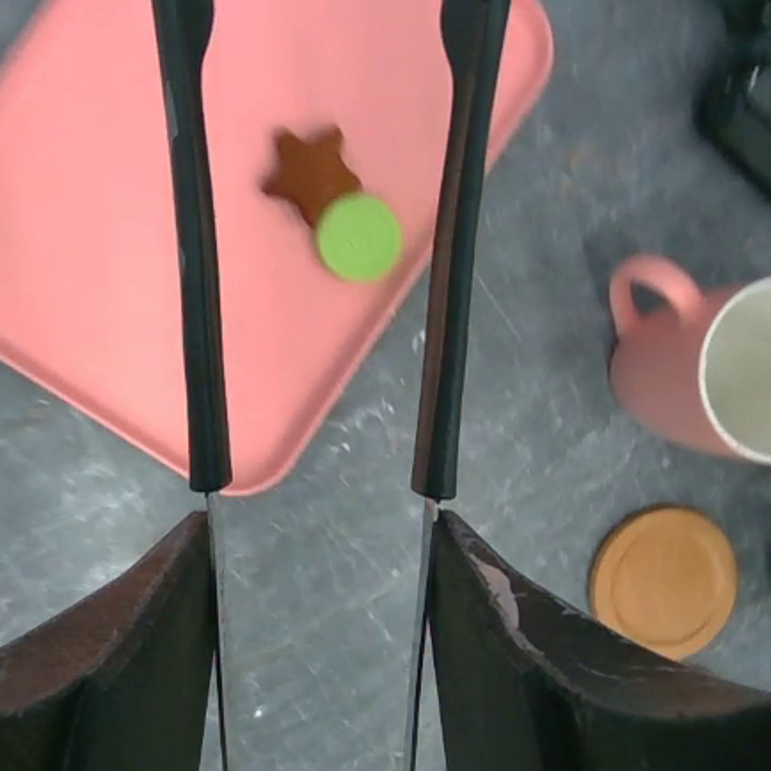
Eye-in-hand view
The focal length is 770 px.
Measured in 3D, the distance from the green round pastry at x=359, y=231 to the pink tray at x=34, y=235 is 0.162 m.
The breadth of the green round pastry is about 0.044 m.
